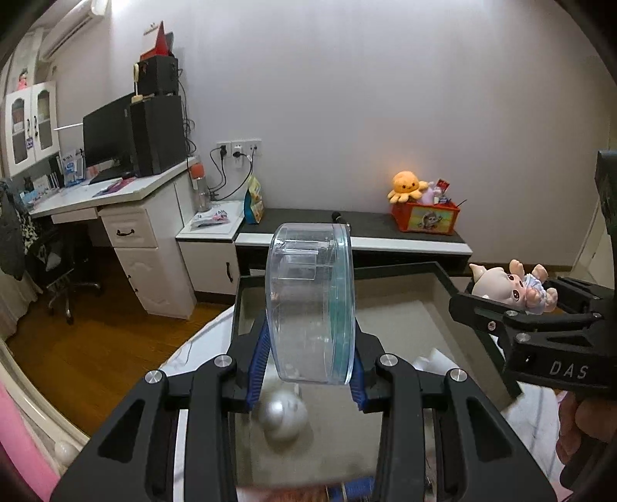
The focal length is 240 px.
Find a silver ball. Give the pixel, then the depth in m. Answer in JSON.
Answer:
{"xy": [284, 419], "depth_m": 0.158}

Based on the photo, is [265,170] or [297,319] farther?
[265,170]

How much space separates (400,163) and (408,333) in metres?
1.13

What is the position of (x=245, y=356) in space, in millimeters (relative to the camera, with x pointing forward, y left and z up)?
(80, 21, -37)

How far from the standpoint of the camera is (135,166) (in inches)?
33.77

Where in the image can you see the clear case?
(311, 301)

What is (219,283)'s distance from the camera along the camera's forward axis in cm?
118.7

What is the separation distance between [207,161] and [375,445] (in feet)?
4.51

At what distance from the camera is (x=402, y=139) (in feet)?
3.54

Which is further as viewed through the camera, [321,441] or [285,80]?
[285,80]

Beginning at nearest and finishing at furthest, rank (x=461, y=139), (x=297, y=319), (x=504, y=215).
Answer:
1. (x=297, y=319)
2. (x=461, y=139)
3. (x=504, y=215)

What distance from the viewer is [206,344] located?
265 mm

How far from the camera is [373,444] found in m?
0.17

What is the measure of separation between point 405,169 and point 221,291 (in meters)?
1.21

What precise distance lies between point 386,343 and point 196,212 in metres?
1.21

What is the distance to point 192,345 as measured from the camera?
0.26m

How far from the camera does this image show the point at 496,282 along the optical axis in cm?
15.8

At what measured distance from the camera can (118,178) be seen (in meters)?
0.95

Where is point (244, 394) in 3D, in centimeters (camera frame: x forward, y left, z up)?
(6.4, 1.8, -4.4)
